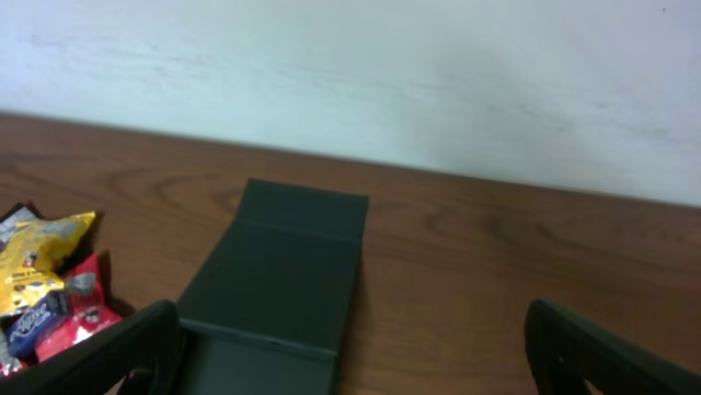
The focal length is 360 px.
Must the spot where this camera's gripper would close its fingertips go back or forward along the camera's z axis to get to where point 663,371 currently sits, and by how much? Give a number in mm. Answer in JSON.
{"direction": "back", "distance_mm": 37}

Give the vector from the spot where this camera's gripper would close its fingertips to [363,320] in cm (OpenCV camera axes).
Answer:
(2.2, 13.4, 38.3)

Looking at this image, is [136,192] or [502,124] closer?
[502,124]

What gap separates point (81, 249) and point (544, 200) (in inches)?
28.47

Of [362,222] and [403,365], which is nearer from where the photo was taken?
[403,365]

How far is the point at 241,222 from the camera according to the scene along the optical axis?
21.65 inches

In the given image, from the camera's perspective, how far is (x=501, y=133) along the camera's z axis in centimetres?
51.6

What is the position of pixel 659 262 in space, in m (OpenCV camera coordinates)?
(0.454, 0.098, 0.511)

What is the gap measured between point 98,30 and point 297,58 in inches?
11.79

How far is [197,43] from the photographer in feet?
1.61

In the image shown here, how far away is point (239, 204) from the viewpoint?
566mm

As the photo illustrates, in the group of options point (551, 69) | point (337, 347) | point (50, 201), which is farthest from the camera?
point (50, 201)

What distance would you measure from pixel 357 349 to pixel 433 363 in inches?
3.84

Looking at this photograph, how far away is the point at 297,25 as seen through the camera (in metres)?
0.44

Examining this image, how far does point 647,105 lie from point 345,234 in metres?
0.42

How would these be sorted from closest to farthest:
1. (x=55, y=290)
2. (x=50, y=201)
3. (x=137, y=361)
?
(x=137, y=361) < (x=55, y=290) < (x=50, y=201)

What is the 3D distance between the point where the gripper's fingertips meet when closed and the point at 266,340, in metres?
0.34

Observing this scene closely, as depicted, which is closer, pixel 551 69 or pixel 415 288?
pixel 551 69

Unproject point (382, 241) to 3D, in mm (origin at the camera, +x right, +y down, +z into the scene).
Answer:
(53, 69, 533)

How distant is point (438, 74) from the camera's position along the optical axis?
456mm

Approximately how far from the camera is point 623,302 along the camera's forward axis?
19.06 inches

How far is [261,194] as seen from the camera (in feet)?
1.88

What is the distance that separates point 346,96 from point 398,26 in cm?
12.7

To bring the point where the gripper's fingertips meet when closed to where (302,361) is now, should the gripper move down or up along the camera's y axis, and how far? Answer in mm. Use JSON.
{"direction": "down", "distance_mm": 178}

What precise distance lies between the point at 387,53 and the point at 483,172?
268mm

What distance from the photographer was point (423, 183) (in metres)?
0.58

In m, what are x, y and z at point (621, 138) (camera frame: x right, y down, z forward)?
(0.376, -0.077, 0.482)
